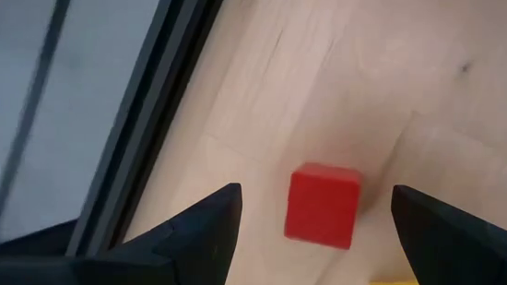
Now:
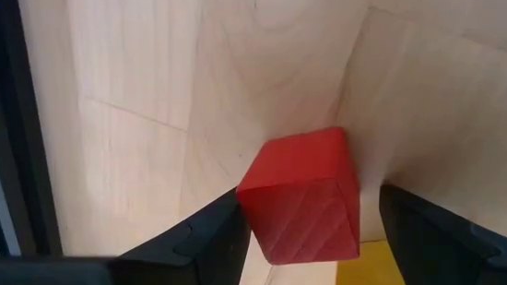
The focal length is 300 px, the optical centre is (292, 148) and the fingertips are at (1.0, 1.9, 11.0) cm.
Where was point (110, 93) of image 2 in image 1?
[227, 134]
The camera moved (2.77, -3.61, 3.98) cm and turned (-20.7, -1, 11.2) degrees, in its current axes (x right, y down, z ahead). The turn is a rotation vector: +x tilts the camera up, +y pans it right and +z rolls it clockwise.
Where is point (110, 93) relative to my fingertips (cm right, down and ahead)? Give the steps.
Match in image 1: (227, 134)
Lens distortion: small
With the camera's turn undone = (227, 134) rotated by (20.7, 1, -11.2) degrees = (215, 33)
Disparity in x = 215 - 110 = 105 px
Pixels from centre = 215 - 292 = -77 px
Depth = (focal length · move right - pixels from centre · move ahead) / disparity = (300 · 2.77 - (-77) · 3.98) / 105 = (831 - (-306.46)) / 105 = 1137.46 / 105 = 10.8 cm
Right of the camera = (x - centre x) · depth / focal length = (110 - 292) · 10.8 / 300 = -6.6 cm
Down from the camera = (y - centre y) · depth / focal length = (93 - 148) · 10.8 / 300 = -2.0 cm
From the fingertips = (right, down, depth) - fingertips = (-6.6, -2.0, 10.8) - (1.0, 1.9, 11.0) = (-7.6, -3.9, -0.2) cm
Between the fingers? no
